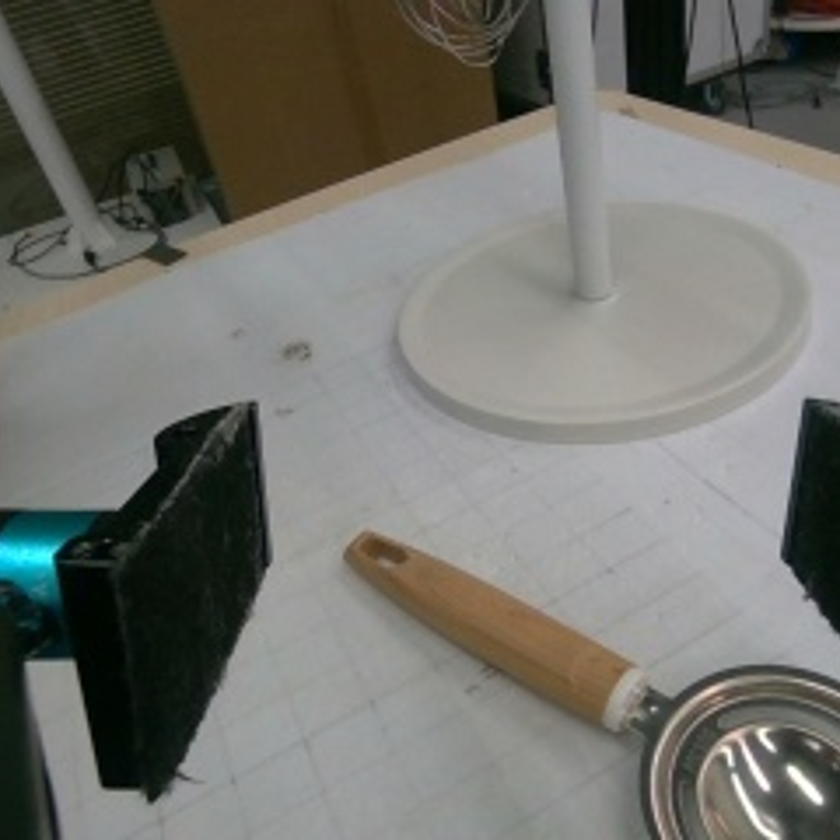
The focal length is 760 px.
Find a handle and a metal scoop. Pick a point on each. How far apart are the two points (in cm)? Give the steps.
Handle: at (579, 673), depth: about 22.0 cm
Metal scoop: at (778, 761), depth: about 19.8 cm
Gap in the image plane: about 5.2 cm
Depth gap = 22.0 - 19.8 = 2.2 cm
Distance = sqrt(gap in the image plane^2 + depth gap^2) = sqrt(5.2^2 + 2.2^2) = 5.6 cm
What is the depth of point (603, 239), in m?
0.37
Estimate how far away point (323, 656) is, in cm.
26.5
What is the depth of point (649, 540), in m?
0.28
